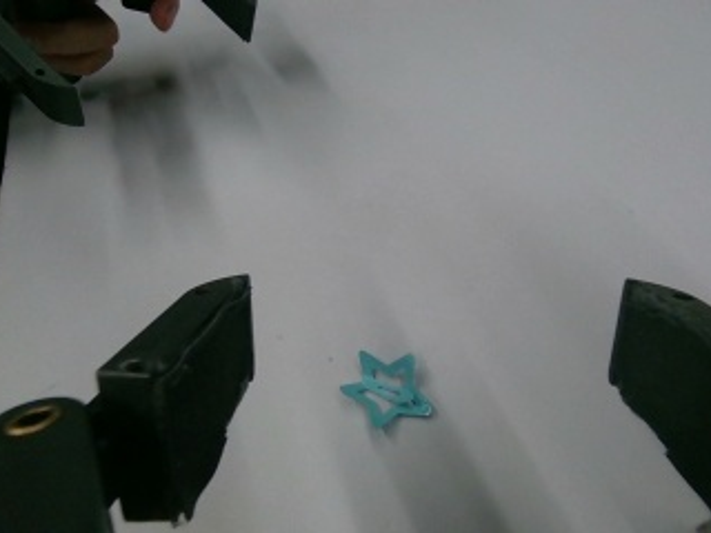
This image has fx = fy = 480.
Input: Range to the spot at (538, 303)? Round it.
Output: 16 centimeters
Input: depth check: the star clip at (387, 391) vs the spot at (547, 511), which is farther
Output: The star clip at (387, 391)
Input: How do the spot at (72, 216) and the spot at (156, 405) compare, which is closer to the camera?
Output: The spot at (156, 405)
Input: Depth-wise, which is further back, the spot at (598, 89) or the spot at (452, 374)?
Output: The spot at (598, 89)
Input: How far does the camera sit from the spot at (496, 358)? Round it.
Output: 15 centimeters
